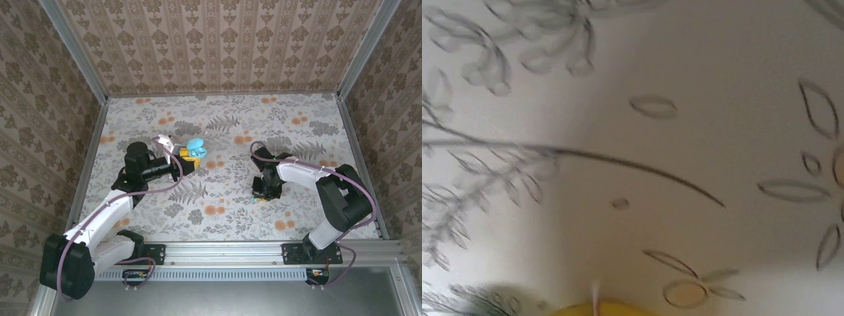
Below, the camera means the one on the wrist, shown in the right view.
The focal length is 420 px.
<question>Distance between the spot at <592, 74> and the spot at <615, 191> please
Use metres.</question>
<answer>0.022 m</answer>
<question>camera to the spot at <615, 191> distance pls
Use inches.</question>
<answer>2.9 in</answer>
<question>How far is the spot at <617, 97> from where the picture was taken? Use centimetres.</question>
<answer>6.5 cm</answer>
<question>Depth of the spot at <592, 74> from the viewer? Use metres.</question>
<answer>0.063 m</answer>
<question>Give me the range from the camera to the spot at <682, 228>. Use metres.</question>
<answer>0.077 m</answer>
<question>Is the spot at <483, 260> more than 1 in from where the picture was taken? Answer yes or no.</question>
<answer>yes</answer>
